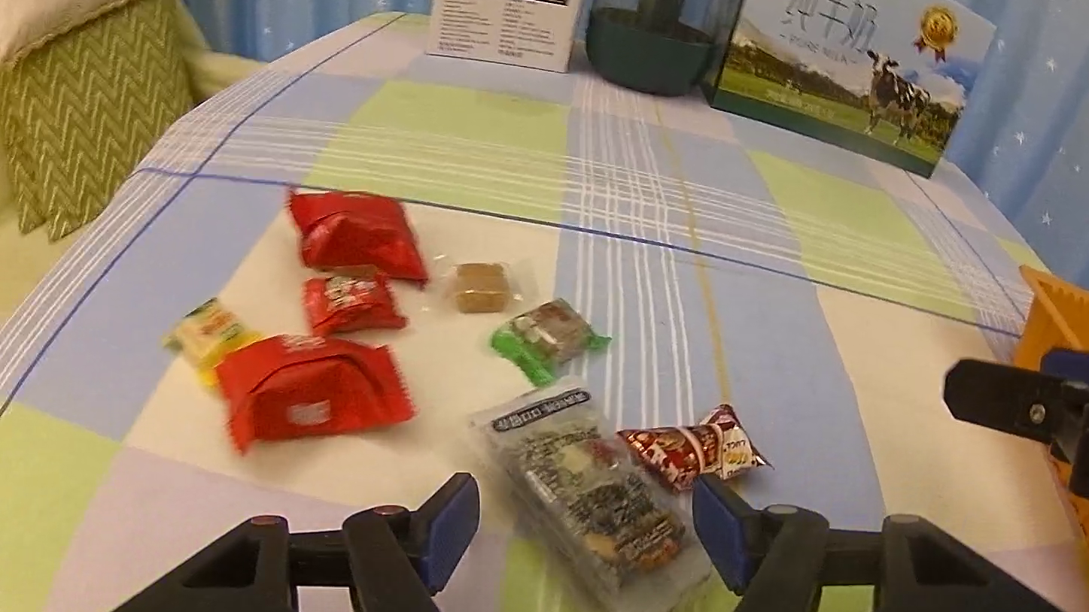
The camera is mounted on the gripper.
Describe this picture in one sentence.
A gripper reaches over a table with a checked pastel cloth, where several wrapped snacks and sweets are scattered and a milk carton with a cow on it stands at the back.

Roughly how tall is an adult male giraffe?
About 5 to 5.5 metres

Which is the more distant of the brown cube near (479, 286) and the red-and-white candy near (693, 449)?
That would be the brown cube.

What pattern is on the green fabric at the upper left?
Zigzag stripes

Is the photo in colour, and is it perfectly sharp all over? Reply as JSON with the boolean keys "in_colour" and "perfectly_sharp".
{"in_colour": true, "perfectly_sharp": false}

